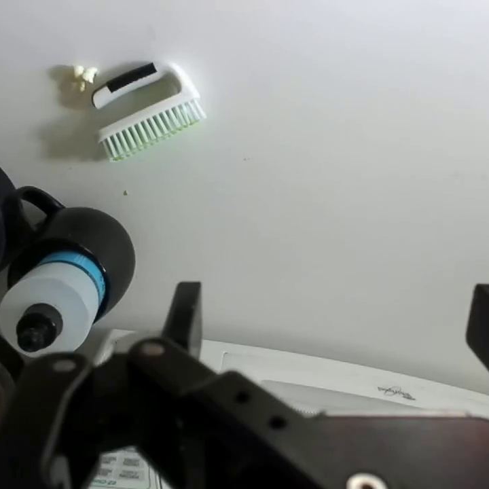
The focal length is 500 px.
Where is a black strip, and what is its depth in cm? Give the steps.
Pixel: (125, 79)
Edges: (107, 88), (154, 66)
Apparent size = √((154 - 107)² + (88 - 66)²) = 52 px
True size ≈ 4.8 cm
Distance = focal length × true size / apparent size = 500 × 4.8 / 52 = 46.2 cm
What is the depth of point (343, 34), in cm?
46.2
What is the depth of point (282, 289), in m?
0.55
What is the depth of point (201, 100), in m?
0.48
